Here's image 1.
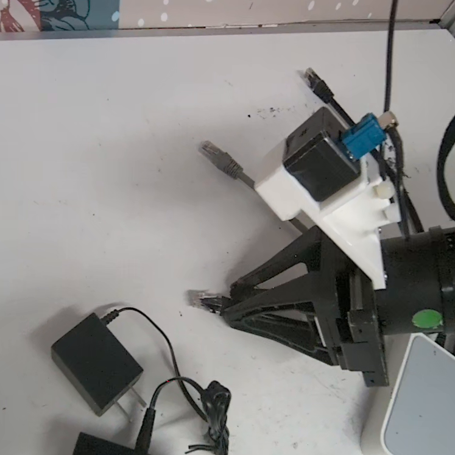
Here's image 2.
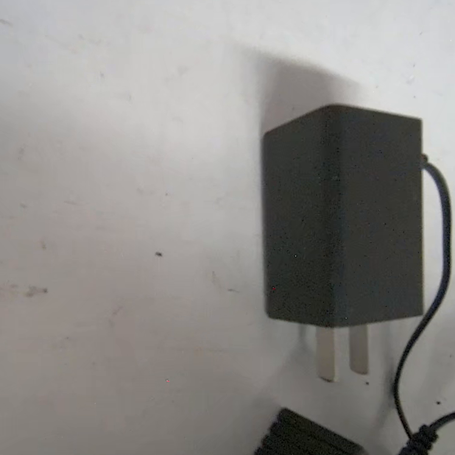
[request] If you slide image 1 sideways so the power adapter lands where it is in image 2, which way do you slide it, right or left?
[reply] Right
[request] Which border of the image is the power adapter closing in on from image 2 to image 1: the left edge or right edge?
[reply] Left edge
